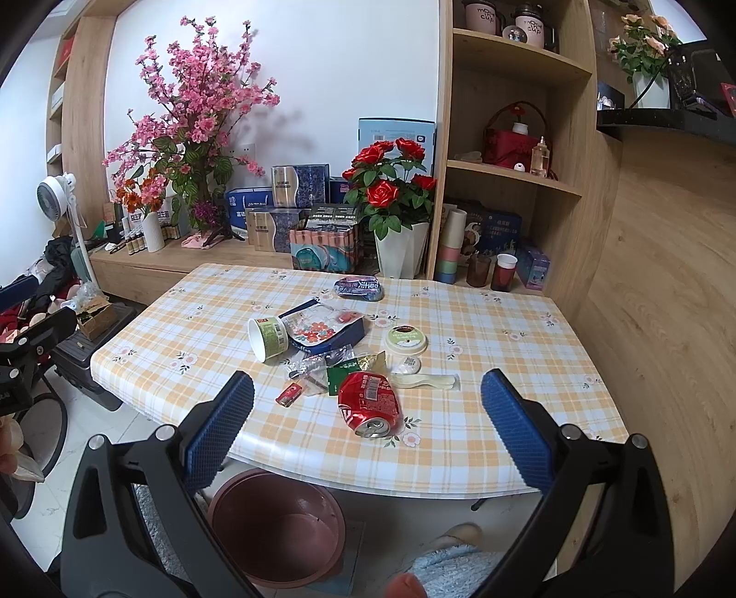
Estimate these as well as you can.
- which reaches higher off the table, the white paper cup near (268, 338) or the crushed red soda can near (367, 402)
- The white paper cup.
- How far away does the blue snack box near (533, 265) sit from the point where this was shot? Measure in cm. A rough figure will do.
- 82 cm.
